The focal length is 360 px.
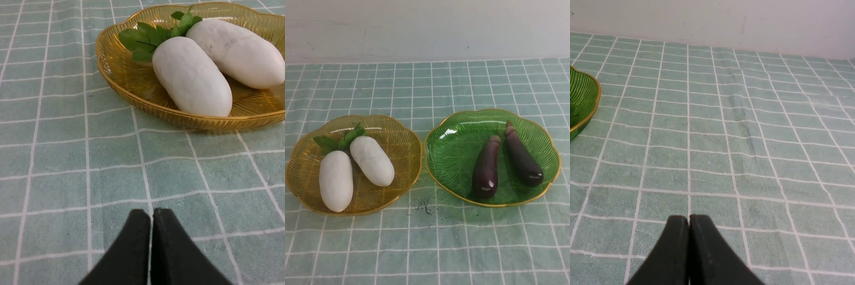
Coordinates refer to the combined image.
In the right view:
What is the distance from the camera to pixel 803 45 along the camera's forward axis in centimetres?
77.1

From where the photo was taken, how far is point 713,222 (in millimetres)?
325

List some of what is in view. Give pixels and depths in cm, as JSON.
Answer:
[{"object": "green plate", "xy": [582, 99], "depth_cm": 43.5}]

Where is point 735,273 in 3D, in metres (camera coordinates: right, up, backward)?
(0.005, -0.029, -0.081)

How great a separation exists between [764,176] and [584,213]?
0.631 ft

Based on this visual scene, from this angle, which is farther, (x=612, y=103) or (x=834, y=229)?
(x=612, y=103)

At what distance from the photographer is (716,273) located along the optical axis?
8.0 cm

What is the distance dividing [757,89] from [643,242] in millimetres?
373

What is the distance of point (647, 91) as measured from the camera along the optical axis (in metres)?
0.535

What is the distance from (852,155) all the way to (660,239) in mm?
413

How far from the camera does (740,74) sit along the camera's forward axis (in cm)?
64.3

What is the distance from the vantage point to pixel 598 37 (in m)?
0.704

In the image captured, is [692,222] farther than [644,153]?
No

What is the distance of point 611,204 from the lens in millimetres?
321

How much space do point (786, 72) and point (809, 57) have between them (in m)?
0.122

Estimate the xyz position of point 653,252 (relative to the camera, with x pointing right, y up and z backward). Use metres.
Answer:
(-0.015, -0.028, -0.089)

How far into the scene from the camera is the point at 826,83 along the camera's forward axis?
662 mm
